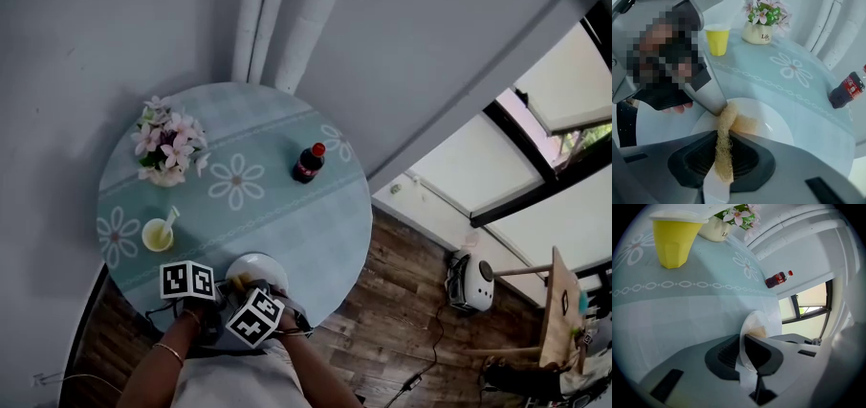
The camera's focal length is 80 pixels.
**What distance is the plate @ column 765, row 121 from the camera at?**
about 13.3 centimetres

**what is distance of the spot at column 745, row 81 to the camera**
about 17.4 centimetres

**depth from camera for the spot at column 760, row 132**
about 12.7 centimetres

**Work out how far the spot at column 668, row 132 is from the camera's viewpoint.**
about 10.0 centimetres

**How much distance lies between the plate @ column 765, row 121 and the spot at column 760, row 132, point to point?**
about 1.8 centimetres

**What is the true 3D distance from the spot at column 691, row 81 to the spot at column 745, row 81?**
about 12.5 centimetres

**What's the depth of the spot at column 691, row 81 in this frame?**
about 6.7 centimetres

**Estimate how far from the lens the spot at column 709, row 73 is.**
about 7.7 centimetres

